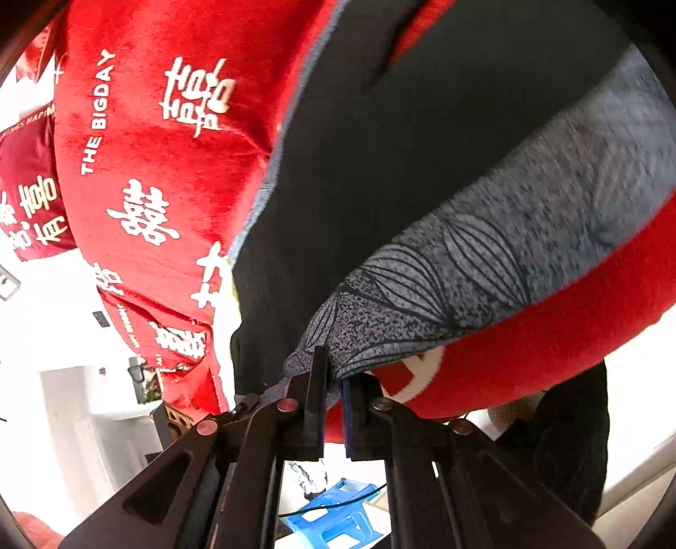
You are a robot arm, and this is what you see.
**What's the distance from my viewpoint to pixel (263, 436) in cm?**
roughly 6.2 centimetres

**What is the distance between the camera and the red cover at (140, 139) in cm?**
roughly 35.9 centimetres

**Depth reading at pixel (175, 389) in cm?**
roughly 111.3 centimetres

